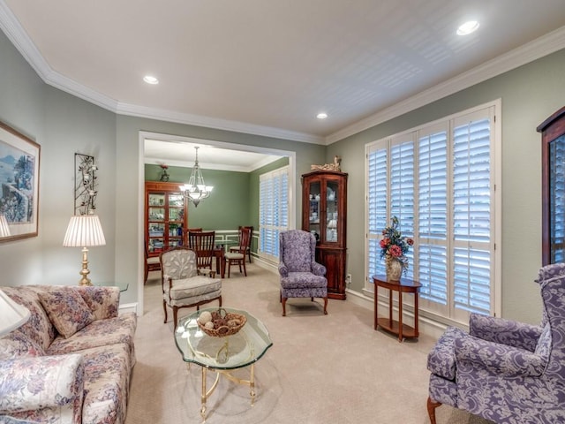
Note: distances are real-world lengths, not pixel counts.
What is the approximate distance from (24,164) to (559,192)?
420 cm

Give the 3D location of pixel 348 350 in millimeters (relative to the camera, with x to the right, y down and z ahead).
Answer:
(674, 1416, 2662)

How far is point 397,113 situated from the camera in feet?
11.4

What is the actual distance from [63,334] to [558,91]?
4.31 meters

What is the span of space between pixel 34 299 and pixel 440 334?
12.3 feet

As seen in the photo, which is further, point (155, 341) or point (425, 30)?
point (155, 341)

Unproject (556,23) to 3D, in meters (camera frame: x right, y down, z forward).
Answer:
(2.07, -1.43, 1.96)

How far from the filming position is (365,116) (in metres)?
3.85

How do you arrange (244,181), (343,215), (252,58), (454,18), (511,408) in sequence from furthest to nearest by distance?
(244,181) > (343,215) > (252,58) > (454,18) > (511,408)

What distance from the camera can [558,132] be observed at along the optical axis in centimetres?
179

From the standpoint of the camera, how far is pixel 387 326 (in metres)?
3.07

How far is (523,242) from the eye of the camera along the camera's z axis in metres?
2.31

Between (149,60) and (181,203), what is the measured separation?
484 cm

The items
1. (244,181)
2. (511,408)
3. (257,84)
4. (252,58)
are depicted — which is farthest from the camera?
(244,181)

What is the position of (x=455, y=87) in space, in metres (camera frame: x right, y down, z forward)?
(1.86, -1.35, 2.80)

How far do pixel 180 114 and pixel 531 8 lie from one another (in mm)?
3743

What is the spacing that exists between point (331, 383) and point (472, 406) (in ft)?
3.26

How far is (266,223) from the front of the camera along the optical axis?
6859 millimetres

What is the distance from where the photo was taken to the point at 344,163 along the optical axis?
14.7ft

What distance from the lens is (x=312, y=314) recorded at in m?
3.66

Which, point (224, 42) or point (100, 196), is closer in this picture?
point (224, 42)

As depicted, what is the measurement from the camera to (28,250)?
7.86 ft

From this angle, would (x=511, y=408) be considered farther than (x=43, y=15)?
No
